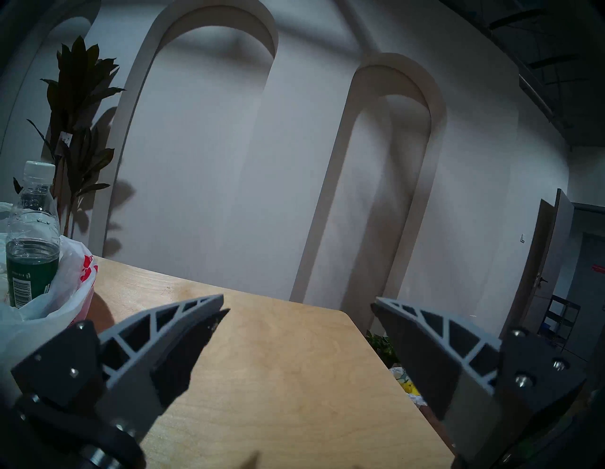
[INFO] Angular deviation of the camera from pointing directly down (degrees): 83
